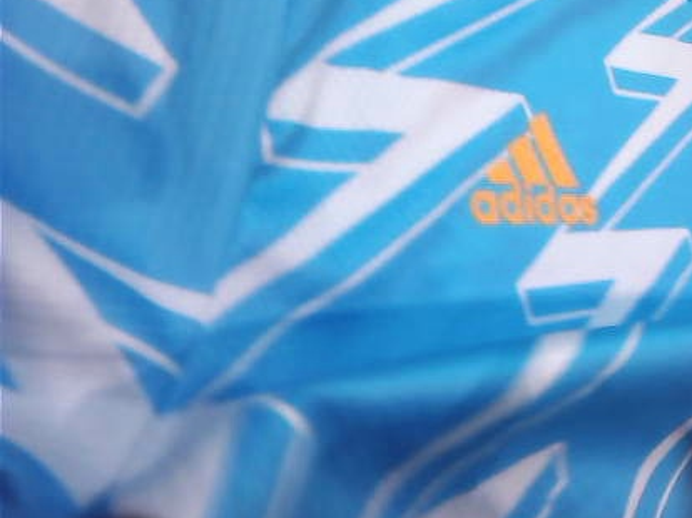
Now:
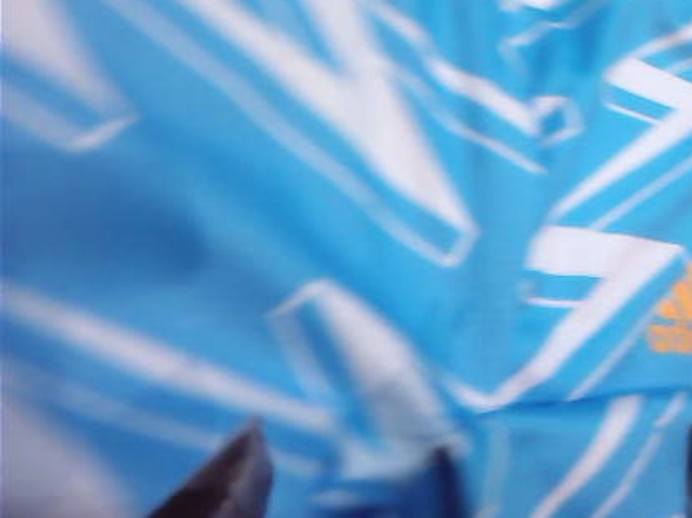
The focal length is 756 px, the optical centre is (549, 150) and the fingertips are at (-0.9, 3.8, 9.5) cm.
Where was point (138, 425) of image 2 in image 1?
out of view
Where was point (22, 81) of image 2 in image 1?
out of view
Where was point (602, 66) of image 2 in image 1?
out of view
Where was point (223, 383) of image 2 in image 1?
out of view
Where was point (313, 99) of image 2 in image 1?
out of view
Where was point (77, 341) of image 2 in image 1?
out of view
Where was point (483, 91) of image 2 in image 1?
out of view
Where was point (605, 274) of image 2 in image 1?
[407, 129]
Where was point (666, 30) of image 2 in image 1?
out of view
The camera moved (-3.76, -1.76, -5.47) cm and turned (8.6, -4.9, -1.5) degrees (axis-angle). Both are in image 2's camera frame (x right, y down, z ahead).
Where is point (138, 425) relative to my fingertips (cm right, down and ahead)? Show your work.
In image 1: out of view, so can't triangulate
Depth ~ 14.4 cm
Right of the camera = (x - centre x) * depth / focal length = (138 - 549) * 14.4 / 756 = -7.8 cm
Down from the camera = (y - centre y) * depth / focal length = (425 - 150) * 14.4 / 756 = 5.2 cm
Offset = (right, down, depth) - fingertips = (-7.8, 5.2, 14.4) - (-0.9, 3.8, 9.5) = (-6.9, 1.4, 4.9) cm
Between the fingers? no
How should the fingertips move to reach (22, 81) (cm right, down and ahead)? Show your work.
In image 1: out of view, so can't triangulate
Depth ~ 14.7 cm
Right of the camera = (x - centre x) * depth / focal length = (22 - 549) * 14.7 / 756 = -10.2 cm
Down from the camera = (y - centre y) * depth / focal length = (81 - 150) * 14.7 / 756 = -1.3 cm
Offset = (right, down, depth) - fingertips = (-10.2, -1.3, 14.7) - (-0.9, 3.8, 9.5) = (-9.3, -5.1, 5.2) cm
Between the fingers? no
